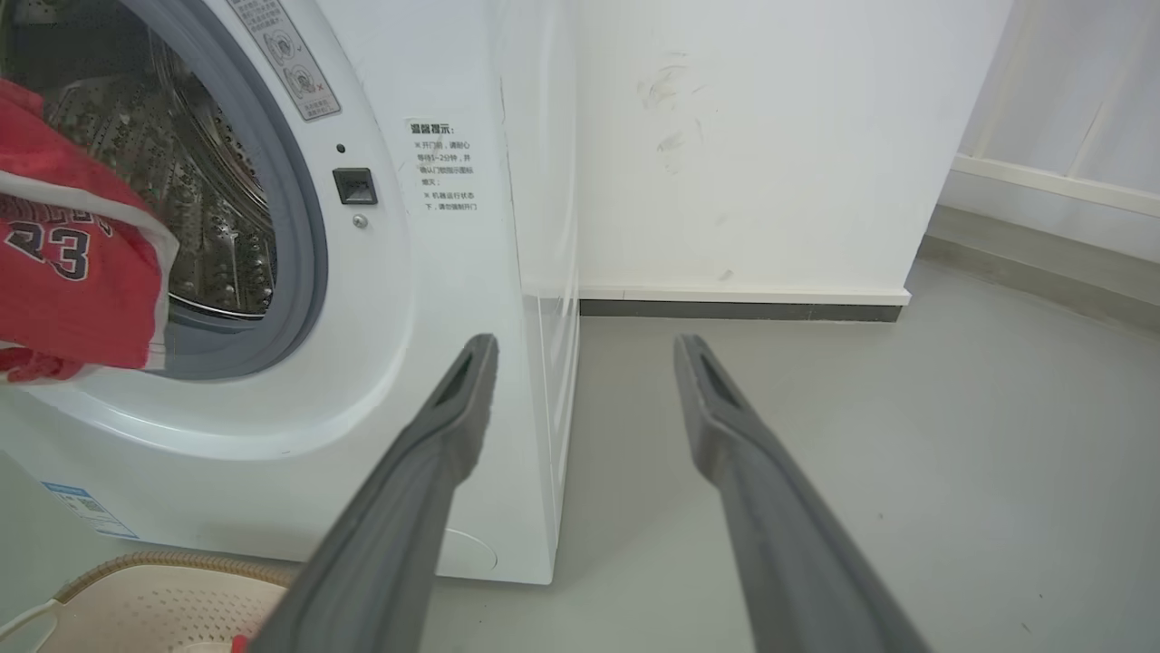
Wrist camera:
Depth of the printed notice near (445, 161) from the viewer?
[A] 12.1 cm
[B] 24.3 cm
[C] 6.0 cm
B

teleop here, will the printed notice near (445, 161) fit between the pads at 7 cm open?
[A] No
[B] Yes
B

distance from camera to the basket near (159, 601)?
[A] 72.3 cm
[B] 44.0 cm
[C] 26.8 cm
B

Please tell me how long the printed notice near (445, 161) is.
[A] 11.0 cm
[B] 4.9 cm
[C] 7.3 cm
B

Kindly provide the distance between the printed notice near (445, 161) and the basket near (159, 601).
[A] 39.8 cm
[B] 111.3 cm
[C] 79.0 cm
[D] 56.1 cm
D

